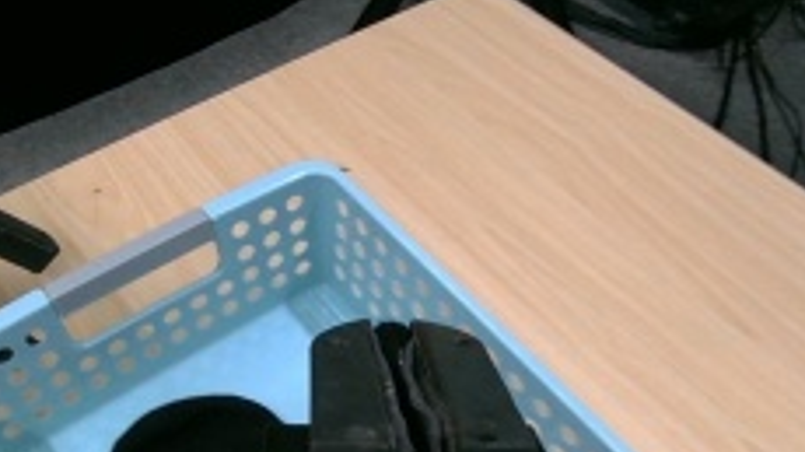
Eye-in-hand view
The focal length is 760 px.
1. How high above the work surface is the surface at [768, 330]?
approx. 0.0cm
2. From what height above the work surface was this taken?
approx. 33.9cm
